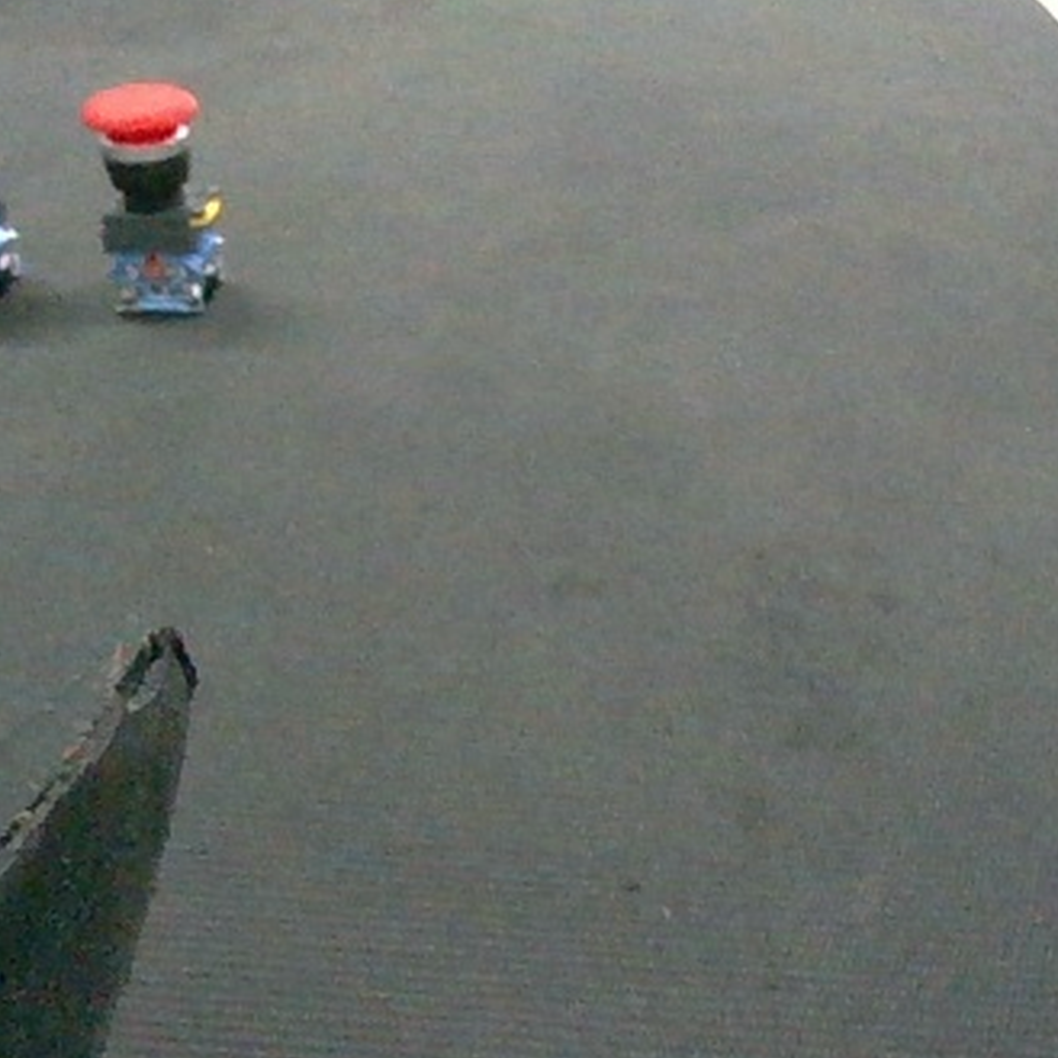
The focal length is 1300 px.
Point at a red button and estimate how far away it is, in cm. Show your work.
Position in the image: (136, 110)
Endpoints: (82, 114), (197, 114)
Apparent span = 197 − 82 = 115 px
Real span ≈ 3.8 cm
Depth = focal length × real span ÷ apparent span = 1300 × 3.8 ÷ 115 = 43.0 cm
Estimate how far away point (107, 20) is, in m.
0.841
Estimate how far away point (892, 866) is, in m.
0.276
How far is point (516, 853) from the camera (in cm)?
27.9
